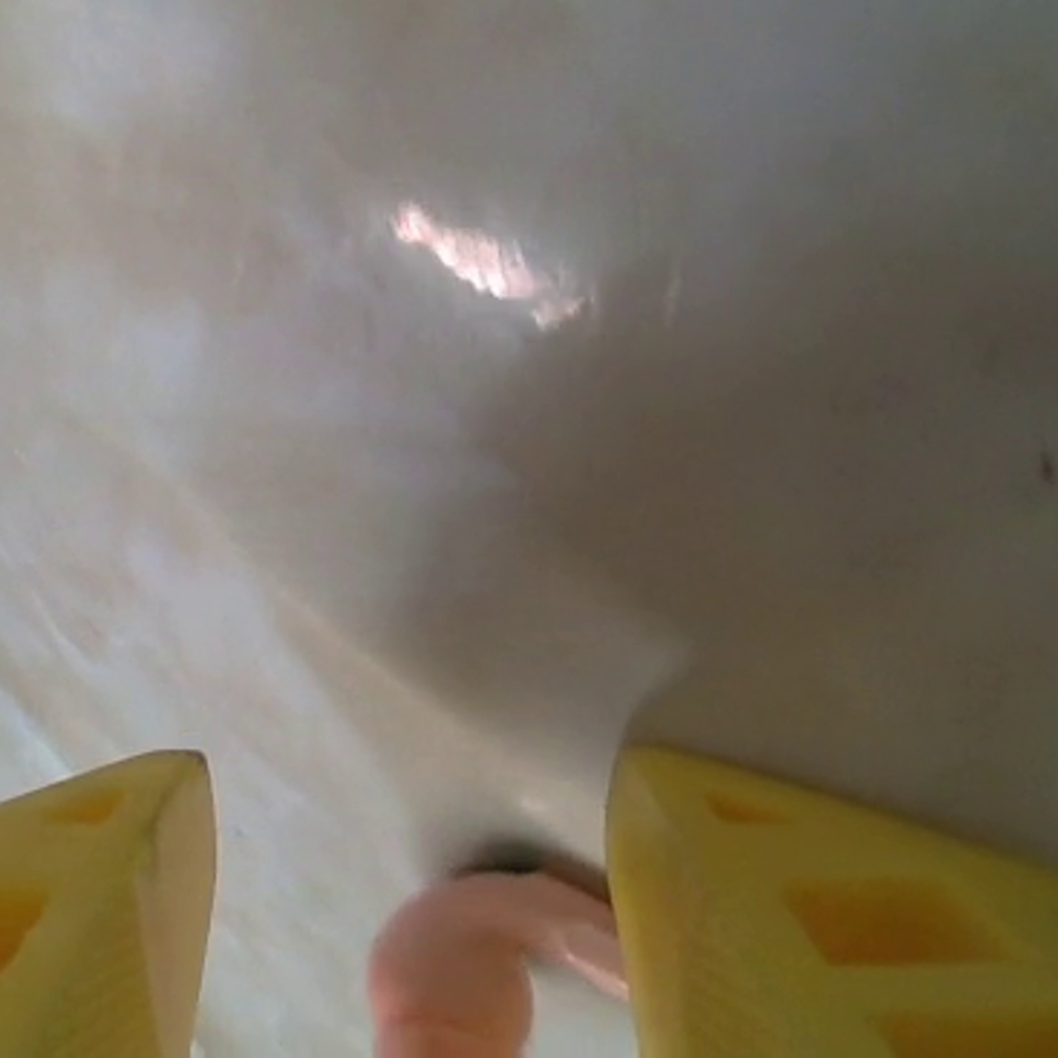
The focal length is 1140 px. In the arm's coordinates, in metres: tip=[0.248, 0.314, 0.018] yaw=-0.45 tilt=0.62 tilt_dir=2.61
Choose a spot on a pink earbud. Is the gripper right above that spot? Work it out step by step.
Pink earbud: pixel (482, 975)
Spot straight below the gripper: (474, 747)
Error right in the image ≈ 0.005 m
Error up in the image ≈ -0.020 m
Image right, in the arm's axes = (cos(yaw), sin(yaw)) = (cos(-0.45), sin(-0.45)) = (0.900, -0.435)
Image up, in the arm's axes = (-sin(yaw), cos(yaw)) = (0.435, 0.900)
Move = error right × image right + error up × image up = 0.005 × (0.900, -0.435) + (-0.020) × (0.435, 0.900) = (-0.004, -0.020) m
Goal = tip + move = (0.248, 0.314) + (-0.004, -0.020) = (0.244, 0.294) m
Distance to move = √((-0.004)² + (-0.020)²) = 0.02040 m
Lined up (within 0.02 m)? 0.02040 ≥ 0.02, so no
